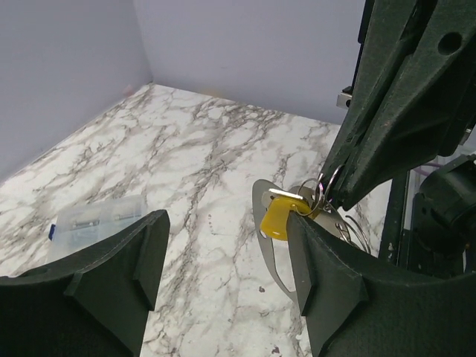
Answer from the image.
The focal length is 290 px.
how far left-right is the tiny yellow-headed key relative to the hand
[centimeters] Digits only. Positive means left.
-2.4
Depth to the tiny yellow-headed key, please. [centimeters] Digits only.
15.4
